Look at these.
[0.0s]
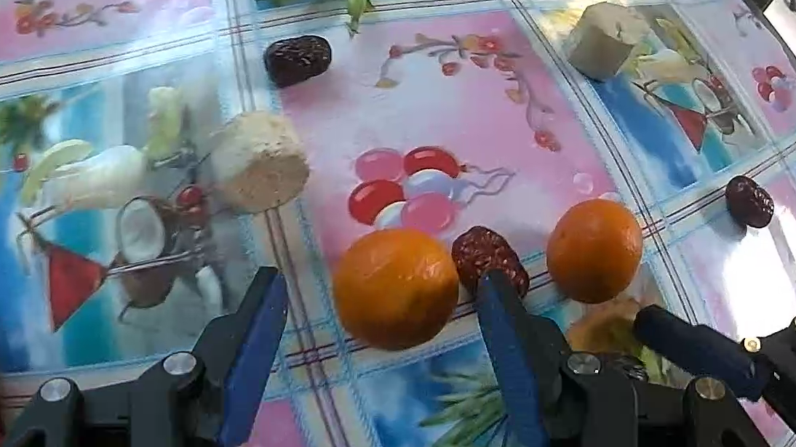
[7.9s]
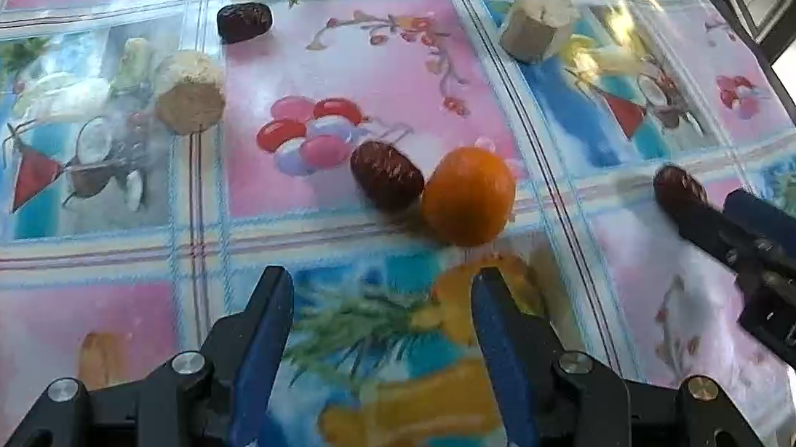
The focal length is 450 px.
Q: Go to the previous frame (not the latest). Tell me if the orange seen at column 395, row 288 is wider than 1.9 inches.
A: No
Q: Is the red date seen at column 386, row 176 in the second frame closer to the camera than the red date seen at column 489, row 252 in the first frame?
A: No
